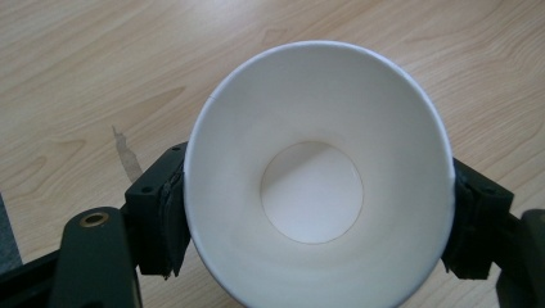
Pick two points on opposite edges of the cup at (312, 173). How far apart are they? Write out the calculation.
Actual span: about 7.6 cm
Opposite edges: (185, 173), (453, 173)
Span in pixels = 453 - 185 = 268 px
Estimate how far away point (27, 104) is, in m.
0.18
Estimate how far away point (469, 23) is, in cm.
20.3
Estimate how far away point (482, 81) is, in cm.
18.7
